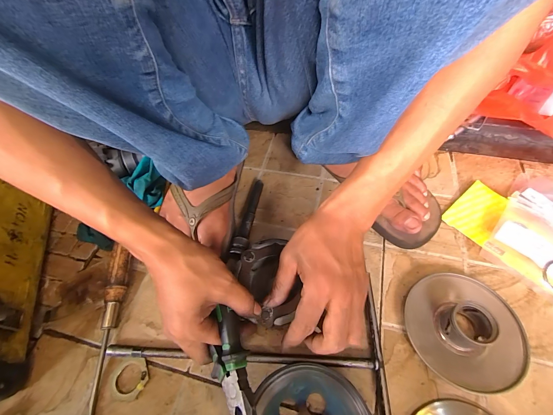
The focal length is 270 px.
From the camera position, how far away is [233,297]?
0.253 m

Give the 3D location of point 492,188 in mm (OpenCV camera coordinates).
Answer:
(317, -29, 390)

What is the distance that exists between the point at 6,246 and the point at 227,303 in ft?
0.965

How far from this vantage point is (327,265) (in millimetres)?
247

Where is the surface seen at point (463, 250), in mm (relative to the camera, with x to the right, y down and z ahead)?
(245, 56, 348)

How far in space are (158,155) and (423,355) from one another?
1.050 ft

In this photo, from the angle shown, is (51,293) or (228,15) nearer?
(228,15)

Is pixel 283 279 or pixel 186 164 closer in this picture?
pixel 186 164

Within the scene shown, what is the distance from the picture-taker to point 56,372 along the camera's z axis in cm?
30.3

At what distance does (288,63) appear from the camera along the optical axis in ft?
0.829

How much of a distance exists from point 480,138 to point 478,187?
119 millimetres

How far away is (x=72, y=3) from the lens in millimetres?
128

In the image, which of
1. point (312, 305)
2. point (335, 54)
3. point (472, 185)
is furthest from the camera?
point (472, 185)

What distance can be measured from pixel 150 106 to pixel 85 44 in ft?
0.259

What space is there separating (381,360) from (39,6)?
1.205 feet

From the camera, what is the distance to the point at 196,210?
0.354 meters

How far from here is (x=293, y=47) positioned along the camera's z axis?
0.228 m

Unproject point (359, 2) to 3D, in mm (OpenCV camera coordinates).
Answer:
(37, -92, 119)

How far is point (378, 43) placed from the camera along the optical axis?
5.67 inches

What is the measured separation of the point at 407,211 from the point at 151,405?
0.370 meters

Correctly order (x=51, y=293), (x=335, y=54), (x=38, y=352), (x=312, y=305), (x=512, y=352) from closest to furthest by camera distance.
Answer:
(x=335, y=54)
(x=312, y=305)
(x=512, y=352)
(x=38, y=352)
(x=51, y=293)

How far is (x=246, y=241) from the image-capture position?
1.168ft
